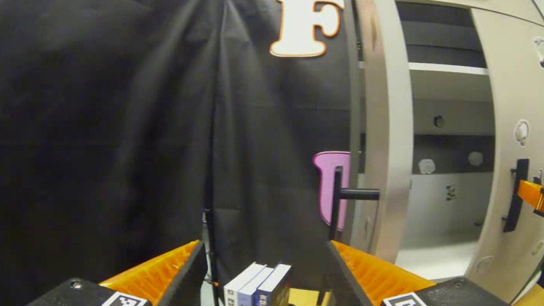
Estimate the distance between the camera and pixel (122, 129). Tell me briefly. About 41.7 cm from the camera.
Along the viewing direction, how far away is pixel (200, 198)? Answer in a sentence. The camera is 65.4 cm from pixel (200, 198).
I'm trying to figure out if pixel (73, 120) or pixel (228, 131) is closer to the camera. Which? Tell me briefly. Going with pixel (73, 120).
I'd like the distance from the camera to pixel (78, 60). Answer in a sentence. It's roughly 28.9 cm from the lens.
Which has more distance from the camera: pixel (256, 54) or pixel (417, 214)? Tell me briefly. Pixel (256, 54), I'd say.
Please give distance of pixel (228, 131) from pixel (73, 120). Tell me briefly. Around 45.0 cm.
